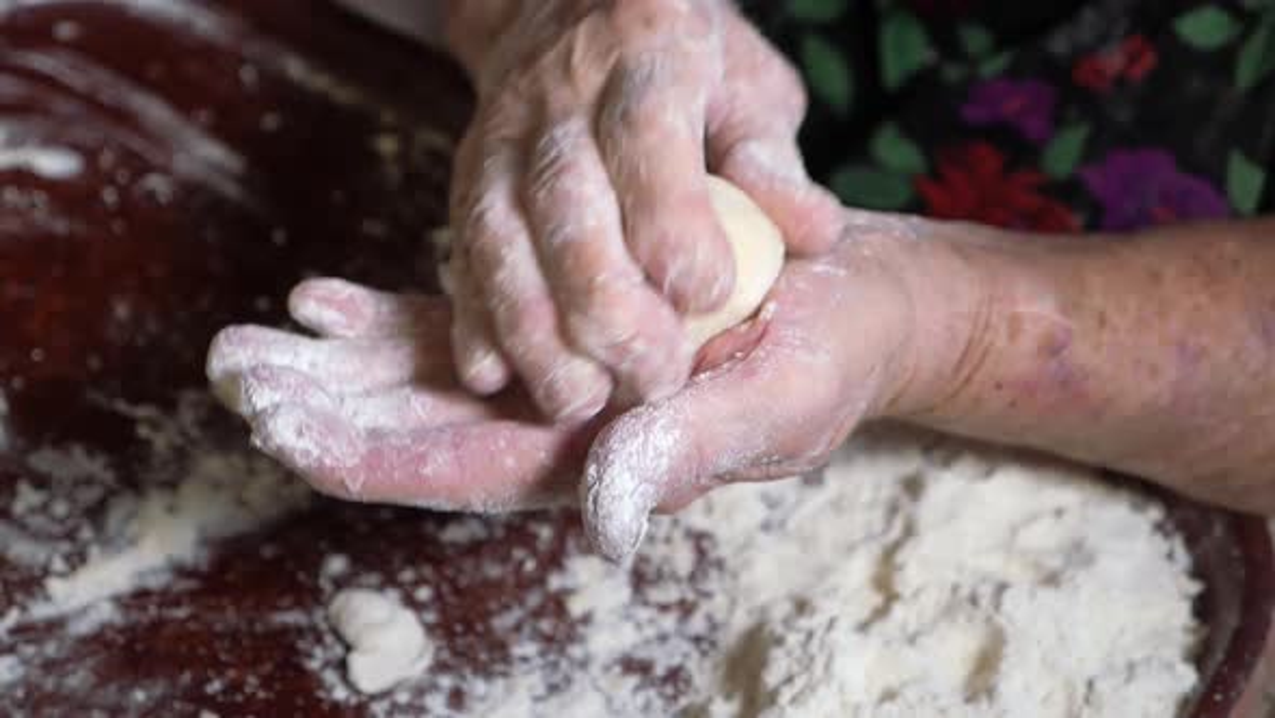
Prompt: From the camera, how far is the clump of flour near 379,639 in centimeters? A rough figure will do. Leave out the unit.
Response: 58

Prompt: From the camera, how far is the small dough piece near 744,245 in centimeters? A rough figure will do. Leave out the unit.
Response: 53

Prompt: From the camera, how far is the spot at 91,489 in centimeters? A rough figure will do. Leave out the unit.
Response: 61

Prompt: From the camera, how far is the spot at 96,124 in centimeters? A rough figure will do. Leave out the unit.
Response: 68

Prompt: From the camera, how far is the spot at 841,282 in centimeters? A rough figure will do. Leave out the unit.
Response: 55

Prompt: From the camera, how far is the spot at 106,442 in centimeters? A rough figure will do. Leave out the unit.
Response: 62

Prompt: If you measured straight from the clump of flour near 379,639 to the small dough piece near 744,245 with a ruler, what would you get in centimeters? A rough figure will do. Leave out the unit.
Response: 15

